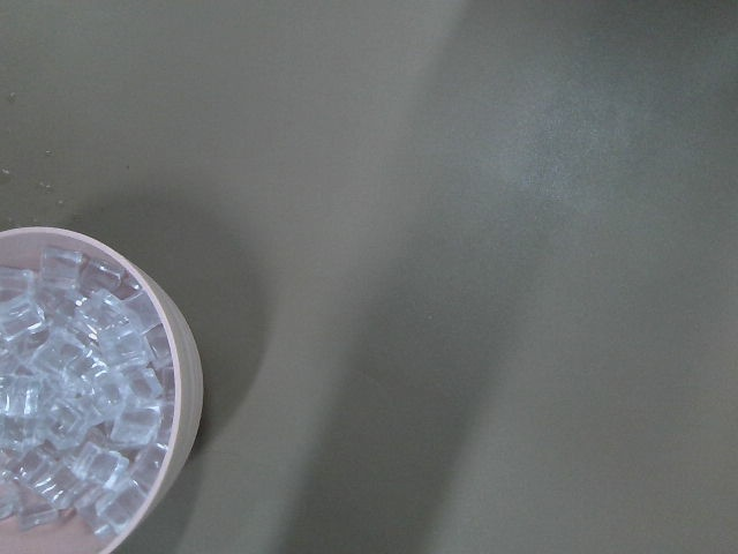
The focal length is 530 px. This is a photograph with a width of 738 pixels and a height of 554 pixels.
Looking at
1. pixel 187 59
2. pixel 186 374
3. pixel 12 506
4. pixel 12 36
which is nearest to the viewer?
pixel 186 374

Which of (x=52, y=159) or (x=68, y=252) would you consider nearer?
(x=68, y=252)

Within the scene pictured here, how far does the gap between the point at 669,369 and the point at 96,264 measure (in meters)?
0.371

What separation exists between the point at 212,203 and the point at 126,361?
5.26 inches

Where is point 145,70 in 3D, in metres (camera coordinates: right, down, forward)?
(-0.182, -0.166, 0.432)

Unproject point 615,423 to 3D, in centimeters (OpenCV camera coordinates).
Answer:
(15.4, 9.3, 33.6)

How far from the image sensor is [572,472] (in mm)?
336

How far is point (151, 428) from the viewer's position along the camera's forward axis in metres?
0.328

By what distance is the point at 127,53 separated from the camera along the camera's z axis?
43.8 cm

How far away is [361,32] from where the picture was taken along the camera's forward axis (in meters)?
0.406

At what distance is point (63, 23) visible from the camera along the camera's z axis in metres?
0.453

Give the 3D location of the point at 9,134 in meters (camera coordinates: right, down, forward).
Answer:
(-0.302, -0.118, 0.445)

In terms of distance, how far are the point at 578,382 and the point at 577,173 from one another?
0.140m

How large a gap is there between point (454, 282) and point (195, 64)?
0.885 feet

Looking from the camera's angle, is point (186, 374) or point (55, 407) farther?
point (55, 407)

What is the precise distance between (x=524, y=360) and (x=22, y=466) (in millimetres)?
328

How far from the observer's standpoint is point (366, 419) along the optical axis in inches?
14.23

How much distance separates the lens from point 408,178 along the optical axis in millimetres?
382

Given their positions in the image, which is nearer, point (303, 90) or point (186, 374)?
point (186, 374)

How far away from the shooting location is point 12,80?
1.486 ft

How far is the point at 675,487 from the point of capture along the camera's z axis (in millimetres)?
325

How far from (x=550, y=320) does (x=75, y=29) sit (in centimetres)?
45.0

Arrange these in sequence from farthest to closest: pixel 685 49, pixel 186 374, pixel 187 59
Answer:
pixel 187 59 → pixel 685 49 → pixel 186 374
